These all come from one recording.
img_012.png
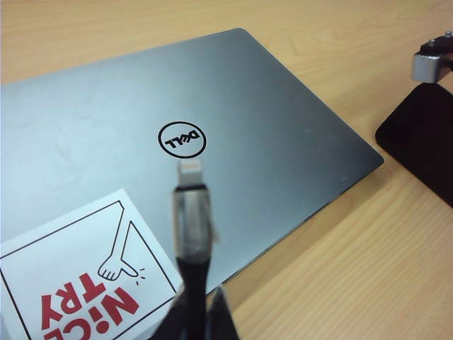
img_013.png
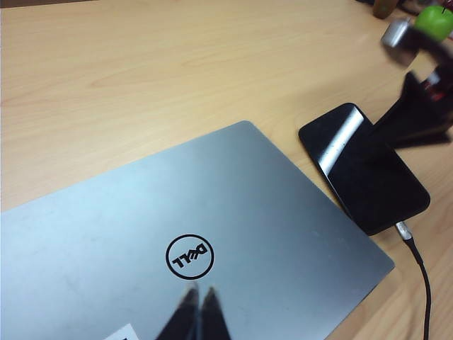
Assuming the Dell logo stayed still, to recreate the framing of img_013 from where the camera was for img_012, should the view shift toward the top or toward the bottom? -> Toward the top
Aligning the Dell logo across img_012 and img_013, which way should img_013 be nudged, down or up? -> Up
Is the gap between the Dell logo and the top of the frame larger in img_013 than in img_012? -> Yes
